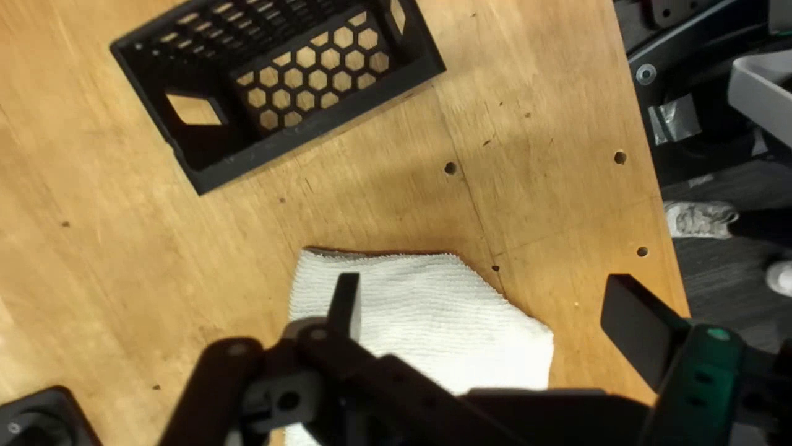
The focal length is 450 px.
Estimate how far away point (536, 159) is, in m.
0.355
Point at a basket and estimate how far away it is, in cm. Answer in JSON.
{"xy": [281, 65], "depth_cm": 33.5}
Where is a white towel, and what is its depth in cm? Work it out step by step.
Pixel: (438, 319)
Edge pixels: (300, 255), (549, 367)
Span in pixels = √((549 - 300)² + (367 - 255)²) = 273 px
Physical span ≈ 22.4 cm
Depth = focal length × physical span / span in pixels = 450 × 22.4 / 273 = 36.9 cm
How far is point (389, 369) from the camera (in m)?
0.093
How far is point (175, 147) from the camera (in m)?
0.214
